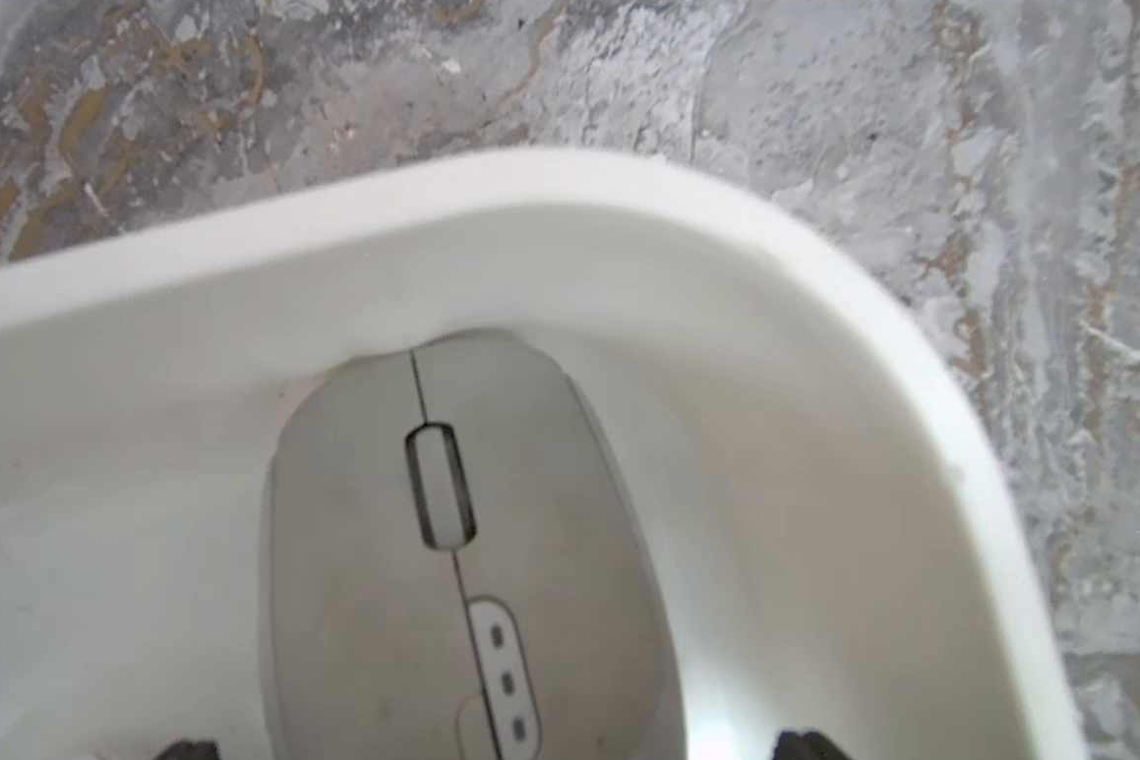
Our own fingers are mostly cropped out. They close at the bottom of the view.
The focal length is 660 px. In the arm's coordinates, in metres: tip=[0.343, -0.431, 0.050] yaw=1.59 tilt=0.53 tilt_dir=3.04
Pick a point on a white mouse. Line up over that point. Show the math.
White mouse: pixel (469, 669)
Going straight down, the gripper lands at: (496, 758)
Error right in the picture ≈ -0.004 m
Error up in the picture ≈ 0.013 m
Picture right, in the arm's axes = (cos(yaw), sin(yaw)) = (cos(1.59), sin(1.59)) = (-0.019, 1.000)
Picture up, in the arm's axes = (-sin(yaw), cos(yaw)) = (-1.000, -0.019)
Move = error right × picture right + error up × picture up = -0.004 × (-0.019, 1.000) + 0.013 × (-1.000, -0.019) = (-0.013, -0.004) m
Goal = tip + move = (0.343, -0.431) + (-0.013, -0.004) = (0.330, -0.435) m
Length of the move = √((-0.013)² + (-0.004)²) = 0.014 m
Lined up to begin with (within 0.02 m)? 0.014 < 0.02, so yes
